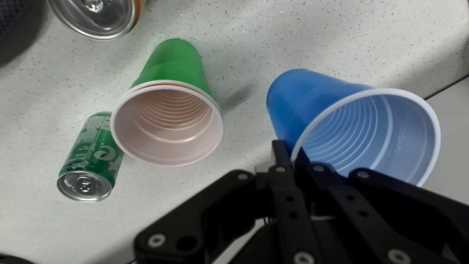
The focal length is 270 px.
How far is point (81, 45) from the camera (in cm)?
29.8
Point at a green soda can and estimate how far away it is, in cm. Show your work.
Location: (95, 146)
Edge pixels: (73, 146), (118, 170)
Span in pixels = sqrt((118 - 73)^2 + (170 - 146)^2) = 51 px
True span ≈ 5.5 cm
Distance from the camera = focal length * true span / span in pixels = 270 * 5.5 / 51 = 29.1 cm
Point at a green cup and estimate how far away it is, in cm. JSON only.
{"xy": [176, 62], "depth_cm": 23.2}
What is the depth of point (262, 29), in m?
0.305
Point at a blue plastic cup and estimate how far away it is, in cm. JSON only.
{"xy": [311, 99], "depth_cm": 15.5}
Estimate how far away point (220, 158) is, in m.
0.448
